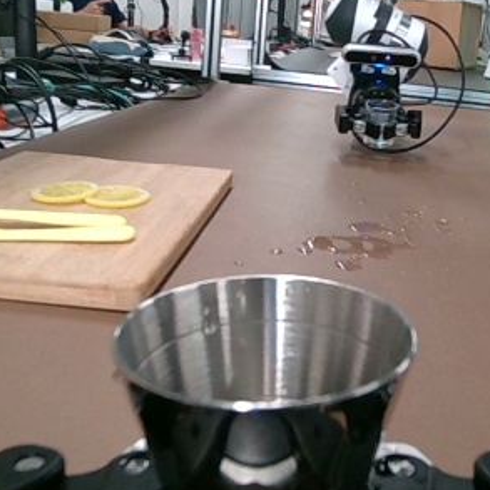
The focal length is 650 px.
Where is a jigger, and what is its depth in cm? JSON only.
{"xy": [265, 377], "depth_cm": 13.6}
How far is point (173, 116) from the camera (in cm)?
116.9
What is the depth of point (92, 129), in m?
0.973
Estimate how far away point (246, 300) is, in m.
0.138
